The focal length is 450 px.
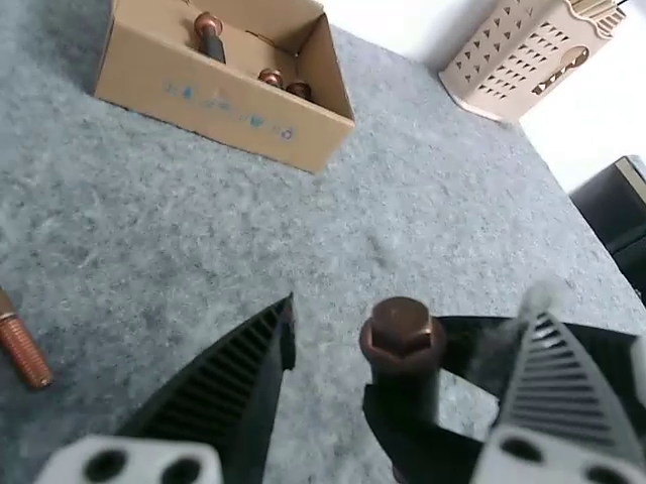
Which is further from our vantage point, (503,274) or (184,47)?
(503,274)

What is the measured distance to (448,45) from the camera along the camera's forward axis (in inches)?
23.52

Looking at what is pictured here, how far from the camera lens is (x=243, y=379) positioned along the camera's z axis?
3.78 inches

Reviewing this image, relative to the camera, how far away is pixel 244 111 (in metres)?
0.272

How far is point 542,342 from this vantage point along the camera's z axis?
0.351 ft

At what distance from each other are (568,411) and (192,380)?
0.232 ft

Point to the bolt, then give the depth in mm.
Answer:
(402, 338), 107 mm

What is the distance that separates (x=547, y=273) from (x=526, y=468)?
0.414 m

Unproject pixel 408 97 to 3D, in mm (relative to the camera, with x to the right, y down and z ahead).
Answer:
(93, -157, 495)

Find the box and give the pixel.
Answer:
(222, 100)

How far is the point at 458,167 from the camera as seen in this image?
1.522ft

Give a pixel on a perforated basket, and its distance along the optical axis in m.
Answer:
[526, 51], 0.547 m

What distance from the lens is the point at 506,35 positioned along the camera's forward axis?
531 millimetres

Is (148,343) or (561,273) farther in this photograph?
(561,273)

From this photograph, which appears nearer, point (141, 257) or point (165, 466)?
point (165, 466)

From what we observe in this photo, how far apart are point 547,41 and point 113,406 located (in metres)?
0.589

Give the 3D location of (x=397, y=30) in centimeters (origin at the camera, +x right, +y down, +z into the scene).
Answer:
(8.9, -25.3, 54.9)

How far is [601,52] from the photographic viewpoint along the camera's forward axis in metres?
0.732

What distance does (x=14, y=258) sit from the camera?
183 millimetres

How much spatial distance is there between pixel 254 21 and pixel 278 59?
0.115 feet
